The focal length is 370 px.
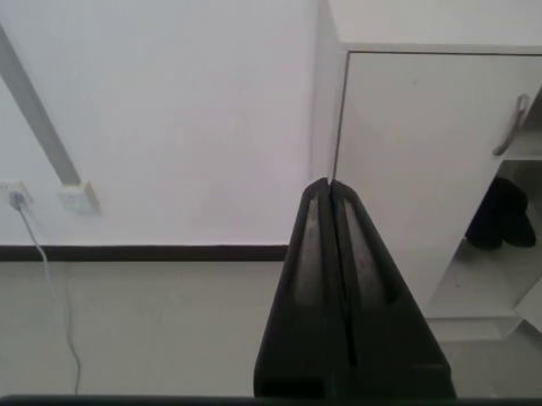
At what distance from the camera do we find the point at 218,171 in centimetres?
87.1

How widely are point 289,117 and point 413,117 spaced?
35.5 cm

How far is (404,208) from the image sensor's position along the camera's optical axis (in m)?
0.56

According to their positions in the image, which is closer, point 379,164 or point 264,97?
point 379,164

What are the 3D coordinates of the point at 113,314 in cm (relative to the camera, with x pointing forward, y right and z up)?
(100.4, -41.3, -29.3)

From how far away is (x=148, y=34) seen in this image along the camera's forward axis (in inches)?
25.97

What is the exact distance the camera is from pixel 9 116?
786 millimetres

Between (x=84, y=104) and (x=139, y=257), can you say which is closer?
(x=84, y=104)

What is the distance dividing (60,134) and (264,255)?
0.58 m

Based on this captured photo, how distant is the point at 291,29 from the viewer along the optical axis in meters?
0.64

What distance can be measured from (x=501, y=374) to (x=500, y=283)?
22.7 cm

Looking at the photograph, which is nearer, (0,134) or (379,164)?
(379,164)

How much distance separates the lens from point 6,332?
38.83 inches

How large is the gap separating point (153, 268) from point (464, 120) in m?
0.91

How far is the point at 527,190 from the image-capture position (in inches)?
31.38

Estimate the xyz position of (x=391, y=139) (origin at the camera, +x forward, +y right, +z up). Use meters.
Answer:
(0.462, 0.153, 0.081)

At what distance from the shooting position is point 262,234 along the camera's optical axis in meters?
1.02

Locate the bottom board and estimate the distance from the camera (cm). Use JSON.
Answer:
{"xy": [481, 297], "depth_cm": 85.8}
